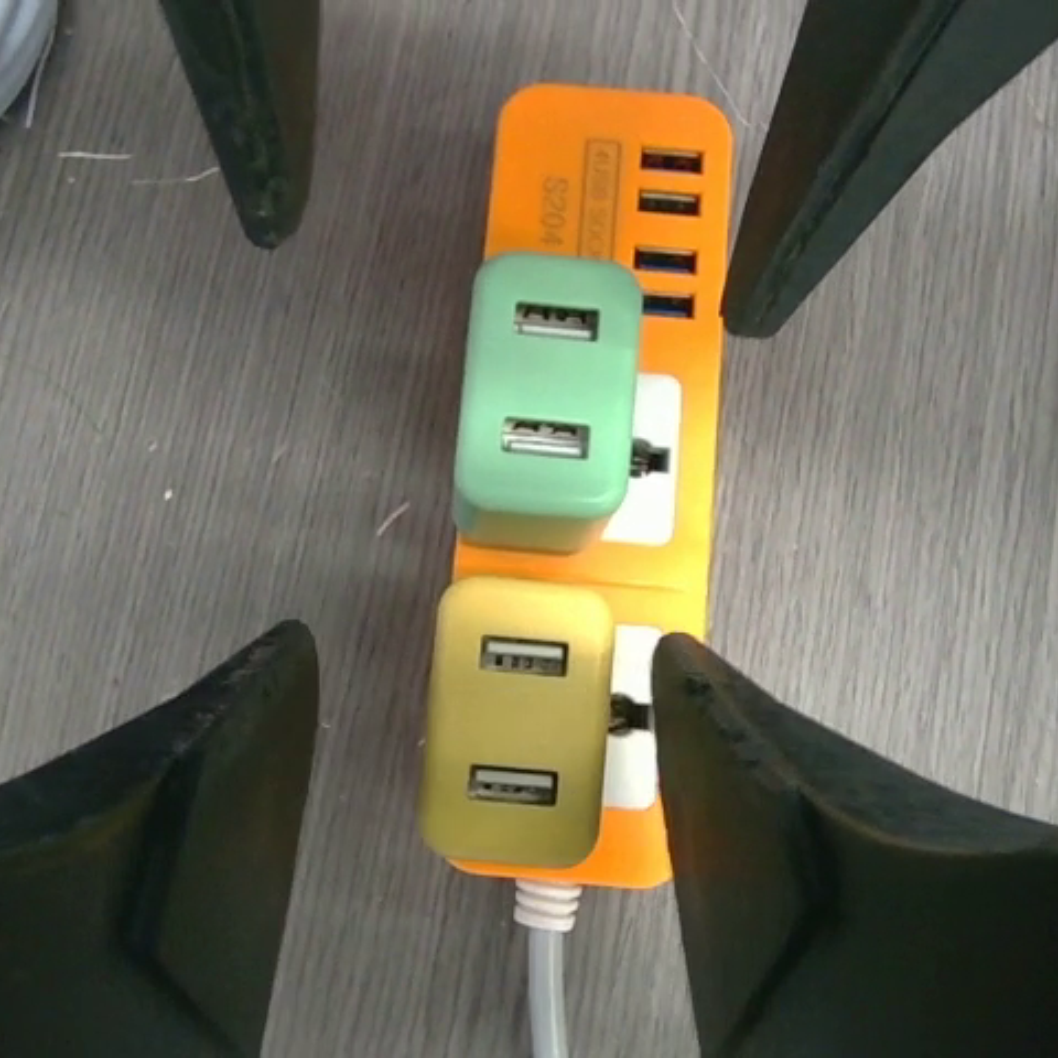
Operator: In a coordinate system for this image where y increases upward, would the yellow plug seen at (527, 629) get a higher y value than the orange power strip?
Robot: no
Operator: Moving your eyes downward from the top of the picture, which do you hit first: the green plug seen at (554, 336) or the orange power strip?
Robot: the orange power strip
